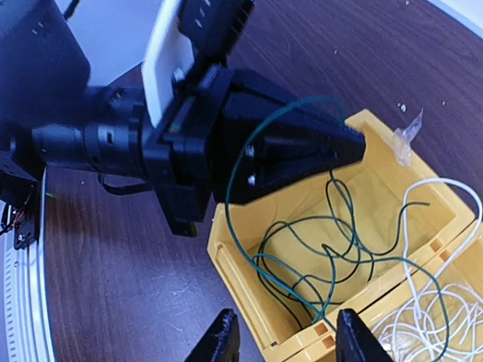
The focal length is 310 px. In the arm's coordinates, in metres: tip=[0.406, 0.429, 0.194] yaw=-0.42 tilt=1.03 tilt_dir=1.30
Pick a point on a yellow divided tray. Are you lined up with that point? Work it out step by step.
Yellow divided tray: at (379, 182)
Where the gripper would land if it went straight down: (323, 333)
Offset right in the picture ≈ 0.052 m
Offset up in the picture ≈ 0.135 m
Picture right, in the arm's axes = (cos(yaw), sin(yaw)) = (cos(-0.42), sin(-0.42)) = (0.913, -0.408)
Picture up, in the arm's axes = (-sin(yaw), cos(yaw)) = (0.408, 0.913)
Move = offset right × picture right + offset up × picture up = 0.052 × (0.913, -0.408) + 0.135 × (0.408, 0.913) = (0.103, 0.102) m
Goal = tip + move = (0.406, 0.429) + (0.103, 0.102) = (0.509, 0.531) m
Distance to move = √(0.103² + 0.102²) = 0.145 m
Lined up (within 0.02 m)? 0.145 ≥ 0.02, so no
